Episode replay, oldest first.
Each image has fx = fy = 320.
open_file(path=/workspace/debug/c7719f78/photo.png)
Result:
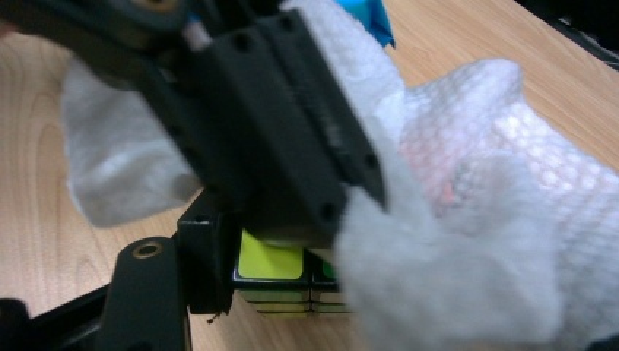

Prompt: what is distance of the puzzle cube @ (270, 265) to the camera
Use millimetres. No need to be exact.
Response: 72 millimetres

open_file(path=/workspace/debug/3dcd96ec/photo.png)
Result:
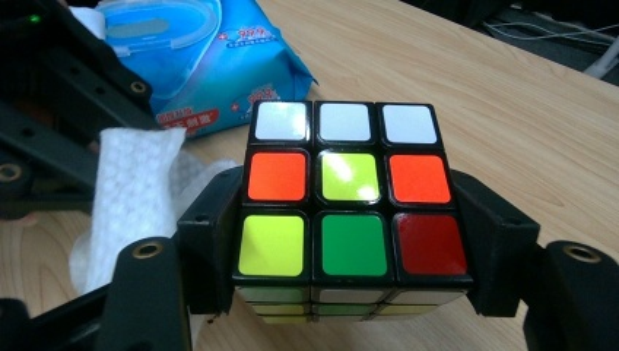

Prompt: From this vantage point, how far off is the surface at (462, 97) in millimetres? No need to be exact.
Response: 299 millimetres

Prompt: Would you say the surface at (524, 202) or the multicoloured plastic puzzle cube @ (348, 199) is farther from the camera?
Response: the surface at (524, 202)

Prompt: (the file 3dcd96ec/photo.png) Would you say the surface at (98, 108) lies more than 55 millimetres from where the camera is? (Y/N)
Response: Y

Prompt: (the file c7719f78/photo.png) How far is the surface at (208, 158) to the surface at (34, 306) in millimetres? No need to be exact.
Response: 145 millimetres

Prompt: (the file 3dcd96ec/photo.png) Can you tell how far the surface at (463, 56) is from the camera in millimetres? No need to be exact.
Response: 346 millimetres

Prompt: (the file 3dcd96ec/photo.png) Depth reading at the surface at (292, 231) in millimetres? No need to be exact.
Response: 68 millimetres

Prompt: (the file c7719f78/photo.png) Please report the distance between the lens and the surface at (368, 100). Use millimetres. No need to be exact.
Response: 82 millimetres

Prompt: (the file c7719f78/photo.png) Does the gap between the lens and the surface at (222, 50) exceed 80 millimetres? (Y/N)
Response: N

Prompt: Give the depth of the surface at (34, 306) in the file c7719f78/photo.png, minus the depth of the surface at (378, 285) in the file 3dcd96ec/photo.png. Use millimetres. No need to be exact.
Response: 69 millimetres

